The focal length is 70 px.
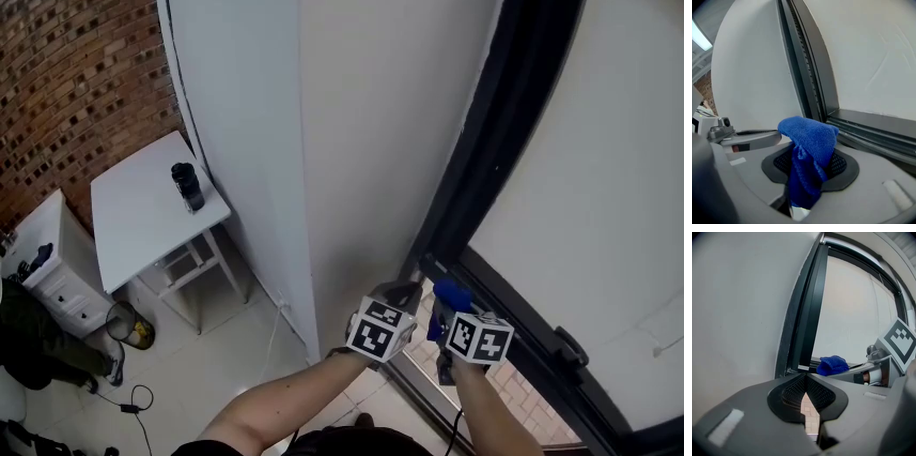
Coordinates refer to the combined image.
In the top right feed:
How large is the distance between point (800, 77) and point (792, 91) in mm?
58

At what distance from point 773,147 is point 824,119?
0.137 metres

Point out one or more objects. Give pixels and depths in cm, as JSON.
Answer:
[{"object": "blue cloth", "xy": [809, 138], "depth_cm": 7.4}]

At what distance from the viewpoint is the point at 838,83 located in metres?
0.164

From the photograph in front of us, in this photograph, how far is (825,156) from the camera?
0.069m

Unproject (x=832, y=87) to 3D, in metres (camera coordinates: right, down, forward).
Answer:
(0.083, -0.071, 0.173)

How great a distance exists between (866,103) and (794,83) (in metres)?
0.216

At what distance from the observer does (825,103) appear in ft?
0.558

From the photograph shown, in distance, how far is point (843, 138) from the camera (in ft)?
0.377

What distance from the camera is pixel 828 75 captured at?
161 millimetres

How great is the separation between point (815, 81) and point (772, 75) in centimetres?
14.1

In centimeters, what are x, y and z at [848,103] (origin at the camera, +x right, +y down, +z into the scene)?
(12.3, -2.3, 15.7)

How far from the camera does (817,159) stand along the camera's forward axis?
67 millimetres

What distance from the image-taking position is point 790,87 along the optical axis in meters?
0.218

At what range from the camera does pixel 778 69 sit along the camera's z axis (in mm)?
191

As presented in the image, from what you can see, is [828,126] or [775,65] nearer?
[828,126]

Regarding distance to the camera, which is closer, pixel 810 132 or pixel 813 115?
pixel 810 132

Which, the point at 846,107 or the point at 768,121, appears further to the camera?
the point at 768,121
